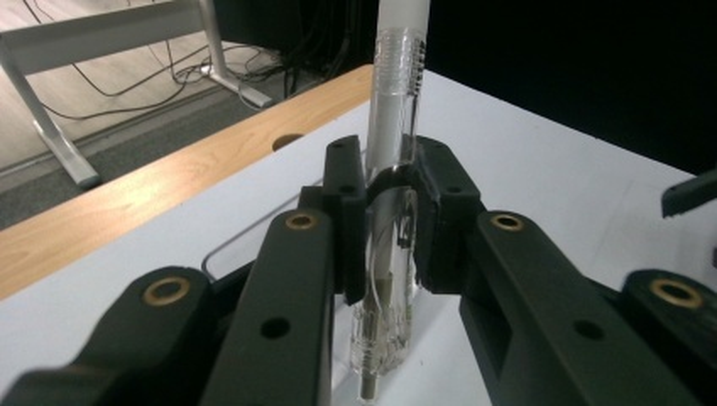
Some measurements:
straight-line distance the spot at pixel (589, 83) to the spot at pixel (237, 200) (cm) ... 91.3
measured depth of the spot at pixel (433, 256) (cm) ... 8.9
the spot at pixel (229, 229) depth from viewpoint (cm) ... 30.7
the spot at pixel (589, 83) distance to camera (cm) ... 88.3
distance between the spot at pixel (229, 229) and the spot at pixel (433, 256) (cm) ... 25.2
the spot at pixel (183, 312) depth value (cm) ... 5.8
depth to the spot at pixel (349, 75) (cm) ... 57.0
